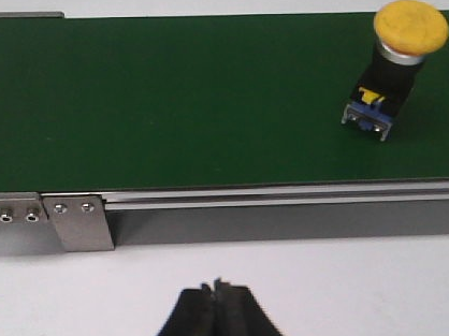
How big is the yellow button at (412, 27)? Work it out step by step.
Actual size ≈ 3.7 cm
Endpoints: (375, 27), (448, 27)
Size in the image = 448 - 375 = 73 px
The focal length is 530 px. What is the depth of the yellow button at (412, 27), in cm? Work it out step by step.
Depth = focal length · actual size / size in the image = 530 · 3.7 / 73 = 26.9 cm
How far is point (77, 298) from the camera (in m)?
0.34
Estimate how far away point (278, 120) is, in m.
0.34
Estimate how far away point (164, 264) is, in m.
0.36
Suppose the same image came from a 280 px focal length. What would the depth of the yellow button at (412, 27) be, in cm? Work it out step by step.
Depth = focal length · actual size / size in the image = 280 · 3.7 / 73 = 14.2 cm
